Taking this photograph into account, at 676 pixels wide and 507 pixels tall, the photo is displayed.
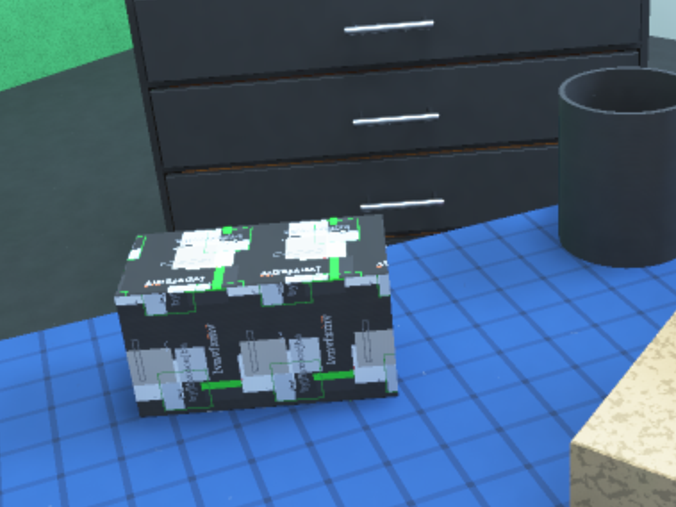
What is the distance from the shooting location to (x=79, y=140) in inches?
104.98

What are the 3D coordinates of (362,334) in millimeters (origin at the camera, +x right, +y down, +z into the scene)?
(12, 40, 517)

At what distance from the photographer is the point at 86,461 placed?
51.4 centimetres

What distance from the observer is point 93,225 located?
7.264ft

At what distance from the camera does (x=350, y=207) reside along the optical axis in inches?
58.06

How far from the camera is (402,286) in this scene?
0.631 m

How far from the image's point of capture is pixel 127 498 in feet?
1.598

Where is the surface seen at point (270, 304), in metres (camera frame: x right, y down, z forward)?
(-0.033, 0.025, 0.508)

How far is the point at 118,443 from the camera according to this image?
0.524 m

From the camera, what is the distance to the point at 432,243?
0.675 metres

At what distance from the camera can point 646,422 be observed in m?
0.430

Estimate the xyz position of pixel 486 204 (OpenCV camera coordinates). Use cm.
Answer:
(21.0, -7.0, 146.9)
